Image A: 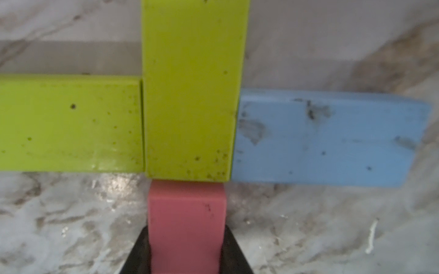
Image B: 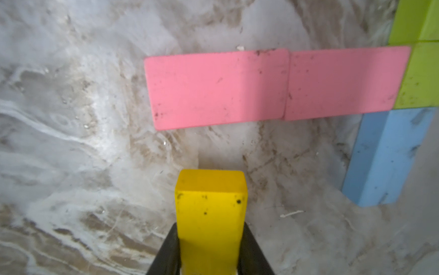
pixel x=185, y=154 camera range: 10cm
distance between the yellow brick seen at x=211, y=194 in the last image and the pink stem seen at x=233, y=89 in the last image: 4cm
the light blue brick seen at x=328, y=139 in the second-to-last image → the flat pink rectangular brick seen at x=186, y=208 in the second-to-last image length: 5cm
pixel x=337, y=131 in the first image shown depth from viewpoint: 7cm
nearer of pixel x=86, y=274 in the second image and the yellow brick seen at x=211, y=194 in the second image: The yellow brick seen at x=211, y=194 in the second image
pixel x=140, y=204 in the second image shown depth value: 10cm
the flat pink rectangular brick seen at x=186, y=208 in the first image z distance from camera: 7cm
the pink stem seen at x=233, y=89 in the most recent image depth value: 7cm
